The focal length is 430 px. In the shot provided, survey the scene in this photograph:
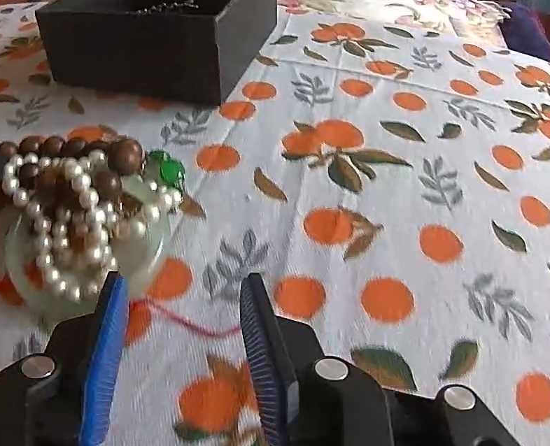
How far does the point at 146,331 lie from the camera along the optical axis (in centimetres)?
14.8

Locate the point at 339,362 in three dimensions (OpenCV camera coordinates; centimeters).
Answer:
(1.4, 2.8, 8.4)

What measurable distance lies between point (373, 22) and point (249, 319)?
307 mm

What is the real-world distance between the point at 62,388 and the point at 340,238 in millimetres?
131

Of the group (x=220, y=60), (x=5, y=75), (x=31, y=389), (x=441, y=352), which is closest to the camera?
(x=31, y=389)

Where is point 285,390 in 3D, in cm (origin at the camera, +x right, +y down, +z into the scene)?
(0.3, 3.2, 7.8)

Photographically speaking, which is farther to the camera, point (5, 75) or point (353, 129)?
point (5, 75)

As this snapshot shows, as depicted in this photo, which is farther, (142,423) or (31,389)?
(142,423)

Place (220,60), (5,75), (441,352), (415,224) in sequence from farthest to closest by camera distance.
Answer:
(5,75)
(220,60)
(415,224)
(441,352)

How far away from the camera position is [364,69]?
0.28 metres

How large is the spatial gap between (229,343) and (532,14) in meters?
1.45

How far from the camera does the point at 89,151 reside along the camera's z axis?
0.577ft

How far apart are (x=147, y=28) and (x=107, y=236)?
120 millimetres

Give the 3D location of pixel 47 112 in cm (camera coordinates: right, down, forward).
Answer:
(-14.0, -6.8, 23.5)

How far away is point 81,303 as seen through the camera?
15.1 centimetres

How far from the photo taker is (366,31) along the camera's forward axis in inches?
12.50

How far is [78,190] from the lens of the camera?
155 millimetres

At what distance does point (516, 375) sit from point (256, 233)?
12.4 centimetres

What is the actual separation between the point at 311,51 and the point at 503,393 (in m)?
0.25

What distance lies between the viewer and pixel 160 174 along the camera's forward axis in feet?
0.65

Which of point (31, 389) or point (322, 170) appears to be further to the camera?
point (322, 170)

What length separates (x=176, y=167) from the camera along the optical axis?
201mm

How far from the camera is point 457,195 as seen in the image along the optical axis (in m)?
0.20
